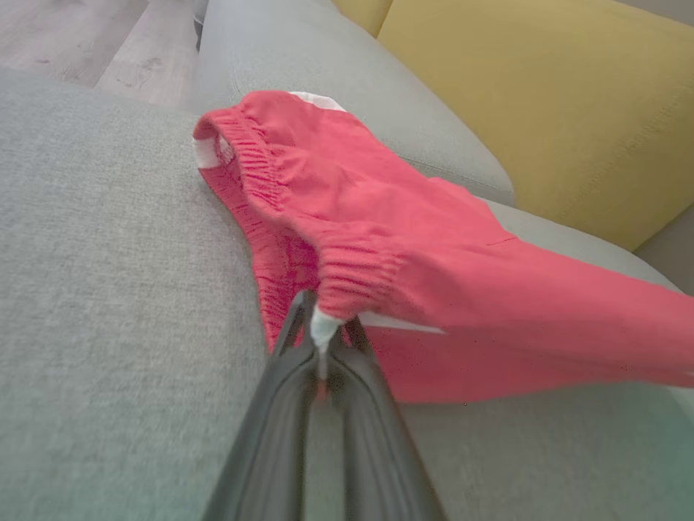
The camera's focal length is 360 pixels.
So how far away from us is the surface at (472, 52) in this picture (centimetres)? 93.4cm.
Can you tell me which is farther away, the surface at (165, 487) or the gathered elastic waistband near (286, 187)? The gathered elastic waistband near (286, 187).
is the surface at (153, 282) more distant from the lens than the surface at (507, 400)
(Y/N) N.
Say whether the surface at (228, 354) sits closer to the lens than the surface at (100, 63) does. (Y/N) Y.
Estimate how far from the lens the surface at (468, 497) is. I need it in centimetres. 13.7cm.
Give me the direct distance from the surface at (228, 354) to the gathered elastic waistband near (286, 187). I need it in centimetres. 8.2cm.
